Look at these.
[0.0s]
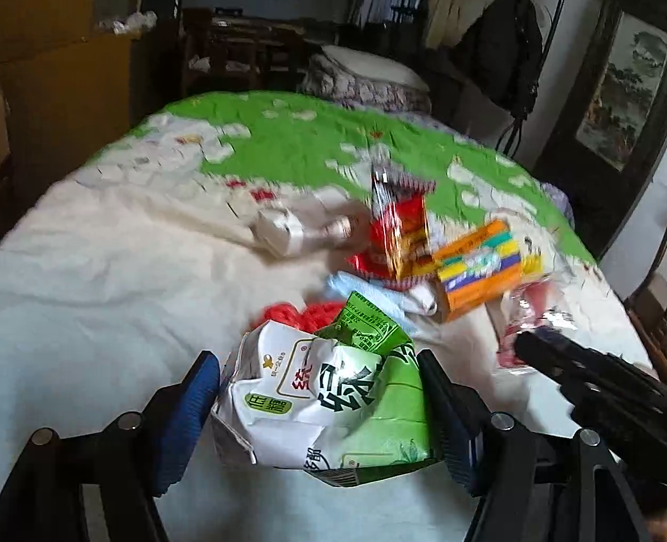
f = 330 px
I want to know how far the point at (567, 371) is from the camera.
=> about 0.142 m
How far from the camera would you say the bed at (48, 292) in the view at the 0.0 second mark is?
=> about 0.195 m
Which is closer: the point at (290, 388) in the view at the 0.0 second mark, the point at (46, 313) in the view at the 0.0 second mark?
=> the point at (290, 388) in the view at the 0.0 second mark
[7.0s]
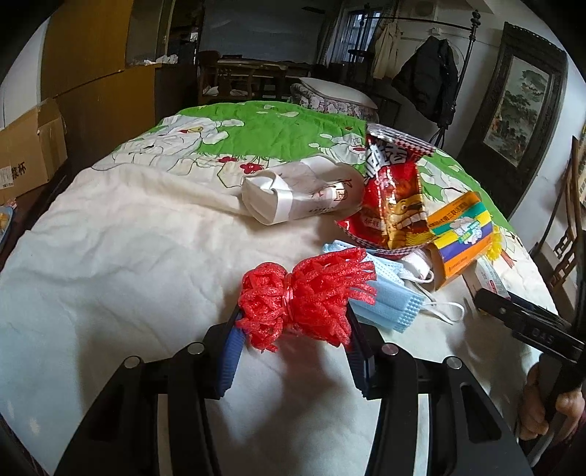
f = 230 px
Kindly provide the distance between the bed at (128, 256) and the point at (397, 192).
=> about 0.211 m
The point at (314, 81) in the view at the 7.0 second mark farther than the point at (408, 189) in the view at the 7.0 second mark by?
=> about 1.440 m
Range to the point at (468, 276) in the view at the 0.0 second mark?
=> about 0.269 m
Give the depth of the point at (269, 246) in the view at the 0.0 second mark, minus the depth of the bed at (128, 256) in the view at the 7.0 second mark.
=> 0.141 m
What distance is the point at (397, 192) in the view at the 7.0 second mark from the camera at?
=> about 0.155 m
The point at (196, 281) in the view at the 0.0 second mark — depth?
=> about 0.251 m
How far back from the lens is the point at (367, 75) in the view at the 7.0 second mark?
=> about 1.865 m
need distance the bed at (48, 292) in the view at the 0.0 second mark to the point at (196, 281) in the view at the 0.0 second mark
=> about 0.134 m
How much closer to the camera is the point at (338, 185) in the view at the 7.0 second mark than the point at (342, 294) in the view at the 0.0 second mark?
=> 0.074 m
